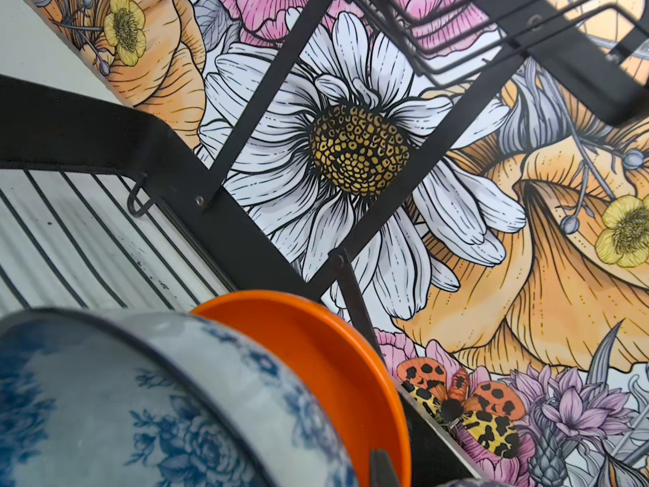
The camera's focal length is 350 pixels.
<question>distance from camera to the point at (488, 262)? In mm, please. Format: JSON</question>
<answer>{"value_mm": 326}</answer>
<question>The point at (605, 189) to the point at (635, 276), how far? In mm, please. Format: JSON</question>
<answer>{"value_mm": 78}</answer>
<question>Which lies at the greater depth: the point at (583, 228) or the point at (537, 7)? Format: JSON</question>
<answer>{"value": "point at (583, 228)"}</answer>
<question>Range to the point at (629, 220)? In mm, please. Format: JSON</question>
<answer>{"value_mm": 281}</answer>
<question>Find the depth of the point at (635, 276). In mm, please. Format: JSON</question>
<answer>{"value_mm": 285}</answer>
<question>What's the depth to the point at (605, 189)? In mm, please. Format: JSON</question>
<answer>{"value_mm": 284}</answer>
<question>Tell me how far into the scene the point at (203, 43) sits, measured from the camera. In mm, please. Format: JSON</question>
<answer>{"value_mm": 388}</answer>
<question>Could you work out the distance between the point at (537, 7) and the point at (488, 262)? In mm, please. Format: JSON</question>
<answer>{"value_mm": 221}</answer>
